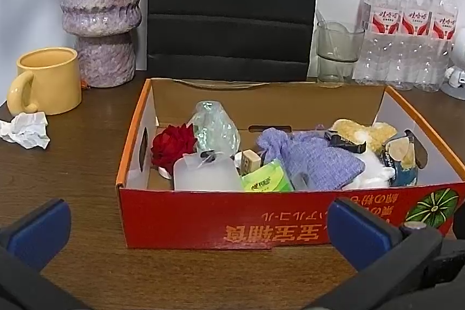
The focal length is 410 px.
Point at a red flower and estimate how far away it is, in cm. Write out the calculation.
Position in the image: (172, 143)
Endpoints: (152, 165), (192, 126)
Size in pixels = √((192 - 152)² + (165 - 126)²) = 56 px
Physical size ≈ 6.1 cm
Depth = focal length × physical size / size in pixels = 410 × 6.1 / 56 = 44.7 cm
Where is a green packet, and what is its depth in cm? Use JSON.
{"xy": [267, 179], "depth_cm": 39.3}
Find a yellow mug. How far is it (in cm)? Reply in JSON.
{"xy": [48, 81], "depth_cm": 55.3}
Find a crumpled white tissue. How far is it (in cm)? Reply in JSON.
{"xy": [15, 131], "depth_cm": 50.2}
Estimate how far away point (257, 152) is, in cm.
49.7
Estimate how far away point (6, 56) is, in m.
0.779
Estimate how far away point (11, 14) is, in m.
0.739
